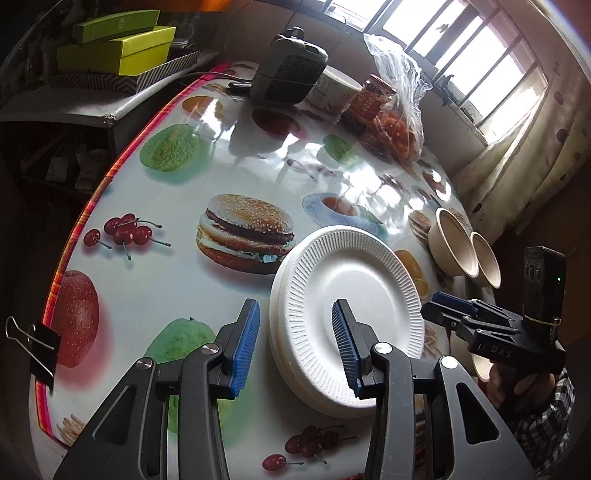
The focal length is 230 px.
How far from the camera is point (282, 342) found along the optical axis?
14.7 centimetres

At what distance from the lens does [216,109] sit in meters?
0.28

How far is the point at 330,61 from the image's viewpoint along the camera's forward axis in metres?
0.50

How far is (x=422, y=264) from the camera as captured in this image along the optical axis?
0.30m

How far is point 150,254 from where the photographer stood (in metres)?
0.16

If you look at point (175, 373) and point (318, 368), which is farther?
point (318, 368)

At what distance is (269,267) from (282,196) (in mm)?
89

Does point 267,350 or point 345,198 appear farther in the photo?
point 345,198

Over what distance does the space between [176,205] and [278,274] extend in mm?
116

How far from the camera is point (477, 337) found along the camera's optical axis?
0.12m

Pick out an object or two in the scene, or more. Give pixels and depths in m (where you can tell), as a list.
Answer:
- binder clip [41,347]
- dark grey heater [292,70]: 0.280 m

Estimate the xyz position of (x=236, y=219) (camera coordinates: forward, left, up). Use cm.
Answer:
(21.0, 5.5, 2.7)

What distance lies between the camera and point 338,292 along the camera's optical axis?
0.657 feet

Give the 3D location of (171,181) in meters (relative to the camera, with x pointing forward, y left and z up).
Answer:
(0.197, 0.123, 0.066)

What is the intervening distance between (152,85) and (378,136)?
485 mm

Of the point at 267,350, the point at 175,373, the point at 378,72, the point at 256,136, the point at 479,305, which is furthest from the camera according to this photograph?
the point at 378,72

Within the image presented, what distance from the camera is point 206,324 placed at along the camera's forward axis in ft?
0.51

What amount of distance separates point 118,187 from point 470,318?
1.167ft
